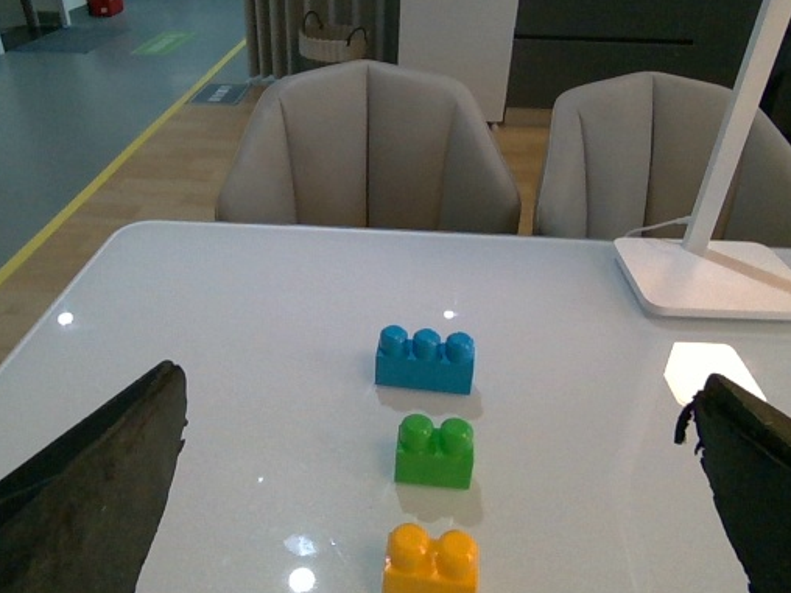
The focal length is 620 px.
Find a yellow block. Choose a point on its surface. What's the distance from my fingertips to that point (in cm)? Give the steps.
Where the fingertips would meet: pixel (434, 387), depth ≈ 10.2 cm
Yellow block: pixel (432, 567), depth ≈ 40.4 cm
Forward = object depth − fingertip depth = 40.4 − 10.2 = 30.2 cm
Right of the fingertips ≈ 2.5 cm
Down from the fingertips ≈ 18.2 cm
Distance = √(forward² + right² + down²) = √(30.2² + 2.5² + 18.2²) = 35.3 cm
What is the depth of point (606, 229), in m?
0.98
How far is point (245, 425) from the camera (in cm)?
57.2
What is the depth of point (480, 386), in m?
0.62
